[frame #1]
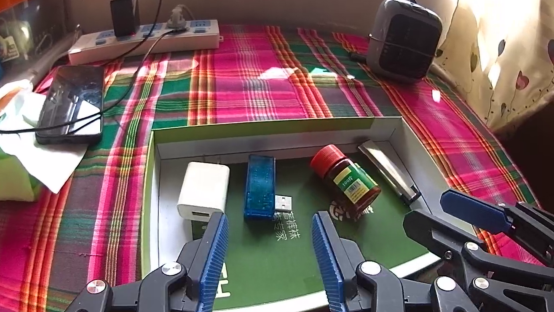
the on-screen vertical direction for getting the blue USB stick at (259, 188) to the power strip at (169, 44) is up
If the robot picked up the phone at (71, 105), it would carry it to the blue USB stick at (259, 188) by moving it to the right in the frame.
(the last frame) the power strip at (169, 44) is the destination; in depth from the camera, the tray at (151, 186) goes farther
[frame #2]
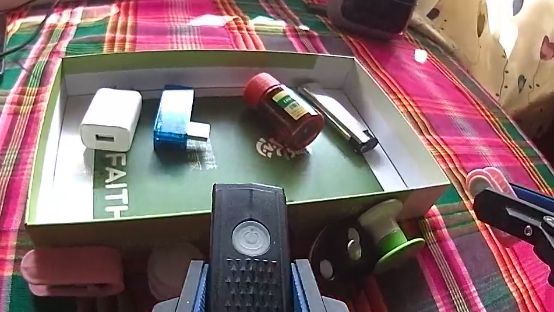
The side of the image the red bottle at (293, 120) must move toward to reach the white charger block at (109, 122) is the left.
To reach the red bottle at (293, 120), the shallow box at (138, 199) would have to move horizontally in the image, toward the right.
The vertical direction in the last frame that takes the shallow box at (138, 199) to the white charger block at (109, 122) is up.
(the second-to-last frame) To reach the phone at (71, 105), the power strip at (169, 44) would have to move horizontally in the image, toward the left.
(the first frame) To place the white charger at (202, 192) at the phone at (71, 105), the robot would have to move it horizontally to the left in the image.
